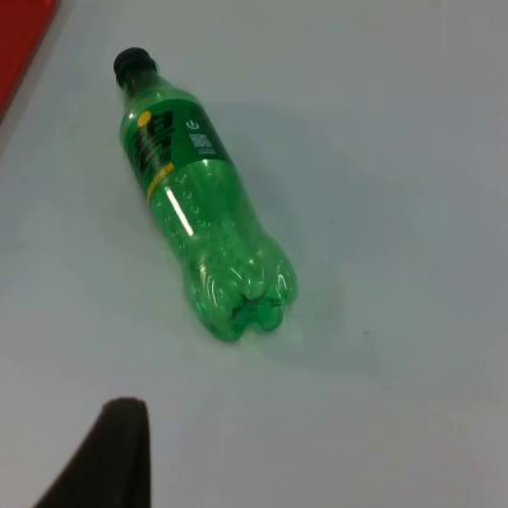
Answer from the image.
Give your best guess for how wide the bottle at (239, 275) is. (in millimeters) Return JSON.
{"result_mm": 58}
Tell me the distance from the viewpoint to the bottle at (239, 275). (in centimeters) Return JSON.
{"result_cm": 43.8}
